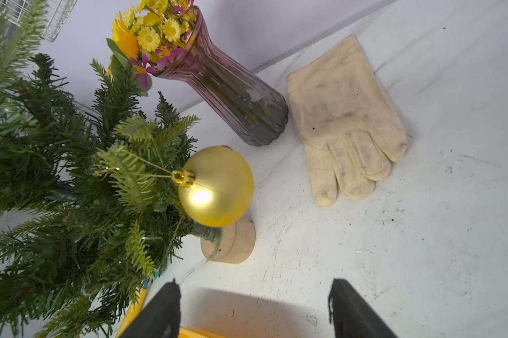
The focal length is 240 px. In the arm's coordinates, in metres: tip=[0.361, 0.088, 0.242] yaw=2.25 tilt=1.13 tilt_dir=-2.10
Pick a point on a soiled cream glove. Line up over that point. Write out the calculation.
Soiled cream glove: pixel (346, 118)
Spot straight below the gripper: (381, 307)
Gap right in the image: about 0.013 m, after correcting for the viewing angle (in raw pixels, the point is left of the landing spot)
Gap up in the image: about 0.222 m
Image right, in the arm's axes = (cos(yaw), sin(yaw)) = (cos(2.25), sin(2.25)) = (-0.628, 0.778)
Image up, in the arm's axes = (-sin(yaw), cos(yaw)) = (-0.778, -0.628)
Move = gap right * image right + gap up * image up = 0.013 * (-0.628, 0.778) + 0.222 * (-0.778, -0.628) = (-0.181, -0.129) m
New position = tip + move = (0.361, 0.088) + (-0.181, -0.129) = (0.180, -0.041) m
Length of the move = sqrt((-0.181)^2 + (-0.129)^2) = 0.222 m
Lined up before the move (within 0.02 m)? 0.222 >= 0.02, so no
